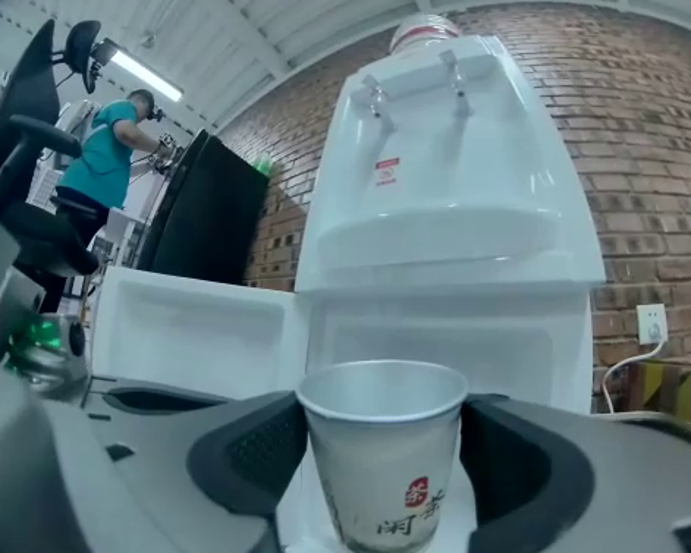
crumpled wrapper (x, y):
not visible
depth to the upright paper cup (centimetres):
5.7
